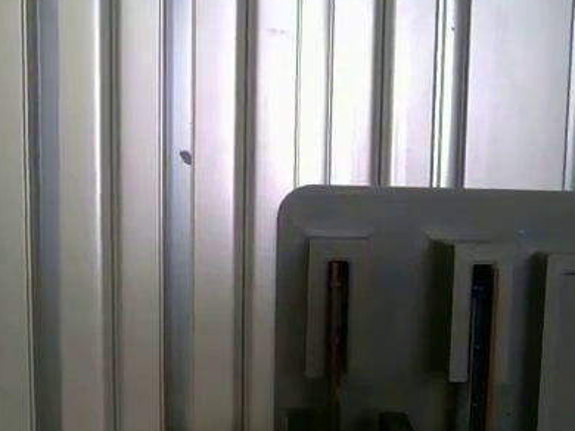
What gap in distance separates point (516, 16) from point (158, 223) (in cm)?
12.0

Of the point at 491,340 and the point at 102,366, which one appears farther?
the point at 102,366

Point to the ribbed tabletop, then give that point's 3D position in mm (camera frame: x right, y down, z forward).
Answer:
[52, 204], at (-70, -3, 175)

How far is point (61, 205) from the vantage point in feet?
0.575

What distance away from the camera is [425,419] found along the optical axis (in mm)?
162

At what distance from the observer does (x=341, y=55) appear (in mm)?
173

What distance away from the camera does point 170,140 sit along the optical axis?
17.4 centimetres

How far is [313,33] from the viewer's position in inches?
6.81

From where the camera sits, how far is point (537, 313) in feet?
0.516

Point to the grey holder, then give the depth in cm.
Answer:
[406,220], 16.3 cm

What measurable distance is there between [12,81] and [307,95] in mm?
86

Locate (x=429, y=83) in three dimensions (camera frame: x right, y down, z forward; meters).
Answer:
(0.041, -0.038, 0.172)

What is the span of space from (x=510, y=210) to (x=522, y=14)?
0.057m

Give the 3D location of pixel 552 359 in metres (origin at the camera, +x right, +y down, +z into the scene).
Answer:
(0.072, 0.039, 0.153)

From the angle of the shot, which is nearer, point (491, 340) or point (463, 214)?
point (491, 340)

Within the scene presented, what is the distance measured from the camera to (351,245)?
145mm

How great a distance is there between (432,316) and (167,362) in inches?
3.16

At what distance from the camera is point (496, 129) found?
0.561ft

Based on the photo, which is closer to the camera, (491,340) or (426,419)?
(491,340)
